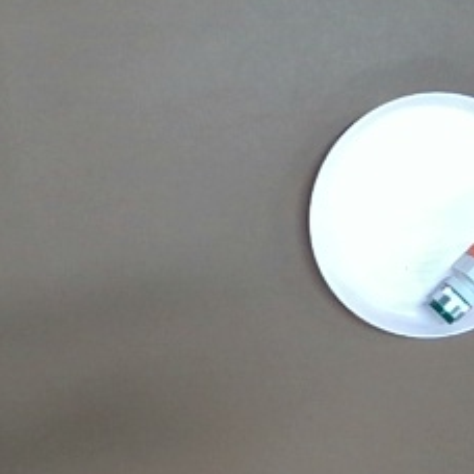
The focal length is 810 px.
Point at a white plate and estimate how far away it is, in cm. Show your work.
Pixel: (435, 171)
Opposite edges: (432, 94), (432, 337)
Size in the image = 337 - 94 = 243 px
Real size ≈ 18.5 cm
Distance from the camera = focal length × real size / size in the image = 810 × 18.5 / 243 = 61.7 cm
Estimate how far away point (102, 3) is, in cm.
60.1
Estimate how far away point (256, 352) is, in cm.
64.1
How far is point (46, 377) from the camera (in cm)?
64.5
